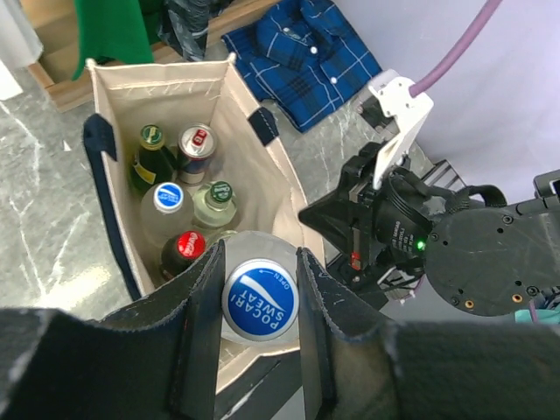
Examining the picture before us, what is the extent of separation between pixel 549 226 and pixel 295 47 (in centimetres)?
61.3

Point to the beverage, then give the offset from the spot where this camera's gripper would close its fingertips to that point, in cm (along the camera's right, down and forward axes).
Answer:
(260, 300), offset (-0.1, 1.5, -2.4)

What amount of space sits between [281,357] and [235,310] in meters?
0.49

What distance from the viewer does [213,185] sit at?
0.43 metres

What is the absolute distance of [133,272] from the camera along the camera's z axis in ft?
0.98

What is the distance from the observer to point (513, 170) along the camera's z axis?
0.69 m

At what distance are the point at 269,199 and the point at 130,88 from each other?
20.2 centimetres

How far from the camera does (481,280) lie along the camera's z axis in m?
0.18

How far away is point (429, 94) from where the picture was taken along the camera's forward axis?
726mm

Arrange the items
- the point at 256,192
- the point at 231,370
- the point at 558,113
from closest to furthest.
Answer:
the point at 231,370 < the point at 256,192 < the point at 558,113

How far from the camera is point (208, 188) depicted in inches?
17.74

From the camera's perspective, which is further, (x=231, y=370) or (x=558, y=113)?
(x=558, y=113)

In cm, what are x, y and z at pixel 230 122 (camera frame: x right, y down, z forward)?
(-6.1, -11.3, 43.0)

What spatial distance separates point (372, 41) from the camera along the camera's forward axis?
75.4cm

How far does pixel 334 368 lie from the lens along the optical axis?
0.06 m

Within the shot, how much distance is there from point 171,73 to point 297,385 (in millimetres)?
501

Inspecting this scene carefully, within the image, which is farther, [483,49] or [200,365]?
[483,49]

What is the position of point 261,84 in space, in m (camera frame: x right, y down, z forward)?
(-0.034, -0.243, 0.651)
